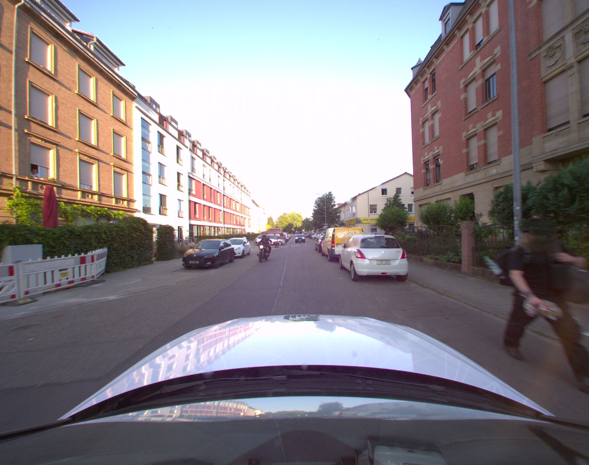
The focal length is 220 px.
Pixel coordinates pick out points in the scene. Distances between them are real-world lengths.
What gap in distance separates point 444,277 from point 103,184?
77.6ft

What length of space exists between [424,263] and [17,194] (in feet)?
69.2

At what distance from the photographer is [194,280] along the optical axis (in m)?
8.15

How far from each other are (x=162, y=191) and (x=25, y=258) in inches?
826

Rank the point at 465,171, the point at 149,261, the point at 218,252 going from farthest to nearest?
the point at 465,171 → the point at 149,261 → the point at 218,252

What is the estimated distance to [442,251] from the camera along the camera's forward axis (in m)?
8.50

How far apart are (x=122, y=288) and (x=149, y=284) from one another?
0.79 m

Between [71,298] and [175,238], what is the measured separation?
10118 millimetres

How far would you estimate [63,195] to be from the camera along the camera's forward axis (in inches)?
580

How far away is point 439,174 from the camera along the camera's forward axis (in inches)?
719

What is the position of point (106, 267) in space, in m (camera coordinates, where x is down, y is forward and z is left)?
(1.57, 9.77, 8.51)

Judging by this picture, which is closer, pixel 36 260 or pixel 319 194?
pixel 36 260

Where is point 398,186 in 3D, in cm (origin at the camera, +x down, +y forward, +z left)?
(-792, 3946, -1786)

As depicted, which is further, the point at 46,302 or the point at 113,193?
the point at 113,193

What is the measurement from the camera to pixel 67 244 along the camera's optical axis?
26.7ft

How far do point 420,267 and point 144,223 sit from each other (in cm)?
1392

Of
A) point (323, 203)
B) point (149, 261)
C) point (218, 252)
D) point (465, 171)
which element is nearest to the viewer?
point (218, 252)

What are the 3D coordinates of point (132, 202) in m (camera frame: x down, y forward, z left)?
(-2.67, 20.90, 15.76)

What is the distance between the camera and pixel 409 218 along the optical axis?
12.4 meters

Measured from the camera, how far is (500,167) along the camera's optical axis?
484 inches

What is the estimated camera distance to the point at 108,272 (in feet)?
32.2

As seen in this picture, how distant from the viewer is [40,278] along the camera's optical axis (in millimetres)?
6989

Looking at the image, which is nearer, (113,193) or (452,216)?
(452,216)
